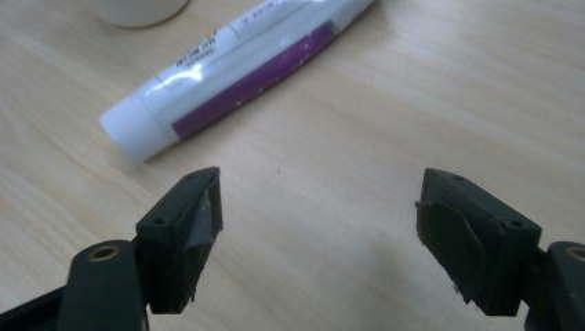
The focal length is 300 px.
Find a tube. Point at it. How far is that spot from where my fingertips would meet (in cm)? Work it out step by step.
Where the fingertips would meet: pixel (315, 182), depth ~ 11.2 cm
Tube: pixel (235, 65), depth ~ 14.7 cm
Ahead = object depth - fingertip depth = 14.7 - 11.2 = 3.5 cm
Right of the fingertips ~ -3.7 cm
Down from the fingertips ~ -5.5 cm
Total distance = sqrt(ahead**2 + right**2 + down**2) = sqrt(3.5**2 + (-3.7)**2 + (-5.5)**2) = 7.5 cm
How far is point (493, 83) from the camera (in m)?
0.16
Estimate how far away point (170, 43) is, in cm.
19.0
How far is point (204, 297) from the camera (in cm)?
12.3
